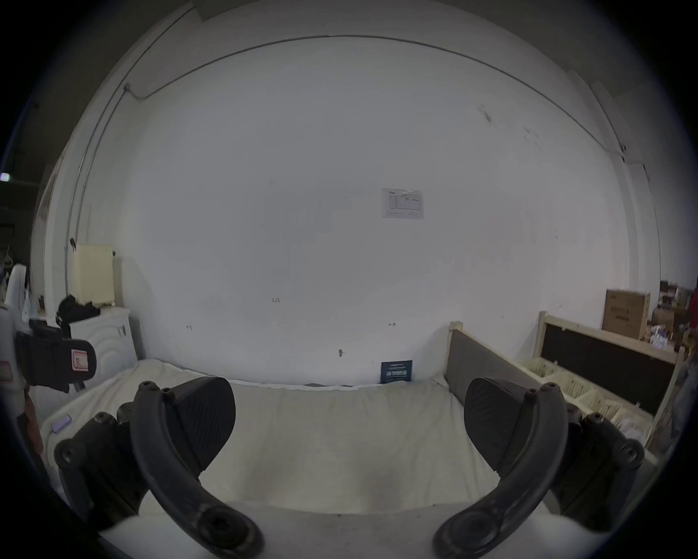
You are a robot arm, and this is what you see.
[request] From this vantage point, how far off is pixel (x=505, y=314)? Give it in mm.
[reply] Roughly 1054 mm
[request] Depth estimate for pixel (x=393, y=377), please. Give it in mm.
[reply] Roughly 1059 mm
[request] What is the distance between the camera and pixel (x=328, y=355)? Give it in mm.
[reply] Roughly 1052 mm
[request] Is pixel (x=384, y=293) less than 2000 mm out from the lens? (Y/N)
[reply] Y
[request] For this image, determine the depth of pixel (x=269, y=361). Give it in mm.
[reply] Roughly 1048 mm
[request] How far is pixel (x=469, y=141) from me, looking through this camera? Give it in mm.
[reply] Roughly 996 mm
